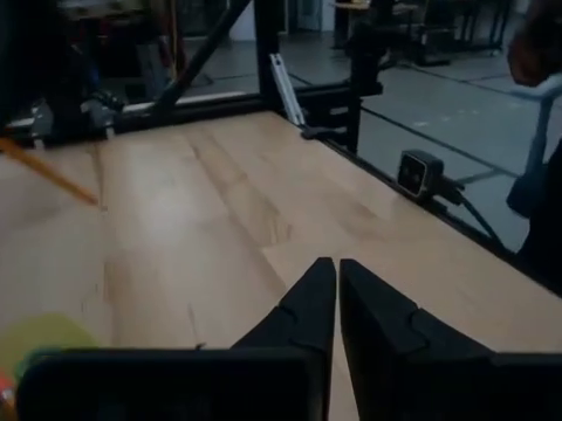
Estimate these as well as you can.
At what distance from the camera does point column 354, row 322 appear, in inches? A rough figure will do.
That's 3 inches.

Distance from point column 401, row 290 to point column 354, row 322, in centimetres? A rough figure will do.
Estimated: 26 centimetres.

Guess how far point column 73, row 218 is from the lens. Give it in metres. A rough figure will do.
Depth: 0.46 metres.

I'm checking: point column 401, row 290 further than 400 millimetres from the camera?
No.

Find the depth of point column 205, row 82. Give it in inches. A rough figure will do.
Close to 194 inches.

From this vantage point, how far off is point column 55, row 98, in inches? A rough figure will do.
Approximately 26 inches.

